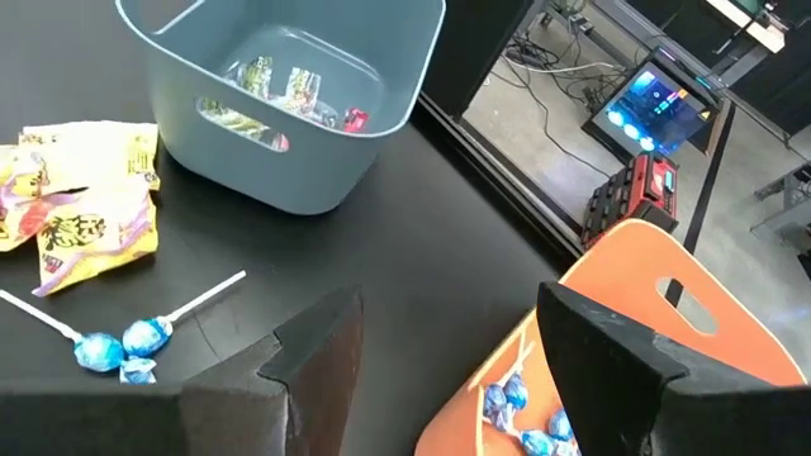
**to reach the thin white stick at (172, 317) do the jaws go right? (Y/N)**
N

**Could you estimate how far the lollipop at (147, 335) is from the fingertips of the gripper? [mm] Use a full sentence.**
From the end effector fingertips to the lollipop at (147, 335) it is 212 millimetres.

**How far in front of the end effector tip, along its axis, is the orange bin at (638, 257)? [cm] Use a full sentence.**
Looking down the gripper's axis, the fingertips are behind the orange bin at (638, 257) by 21.5 centimetres.

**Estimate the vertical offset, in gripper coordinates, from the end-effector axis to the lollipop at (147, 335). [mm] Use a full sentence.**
For the arm to point straight at the lollipop at (147, 335), its up/down shift in the end effector's frame is 85 millimetres down.

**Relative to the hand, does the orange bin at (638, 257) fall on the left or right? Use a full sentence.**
The lateral correction needed for the orange bin at (638, 257) is to the right.

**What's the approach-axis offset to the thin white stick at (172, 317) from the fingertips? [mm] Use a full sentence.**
Along where the gripper points, the separation between its tips and the thin white stick at (172, 317) is 124 millimetres.

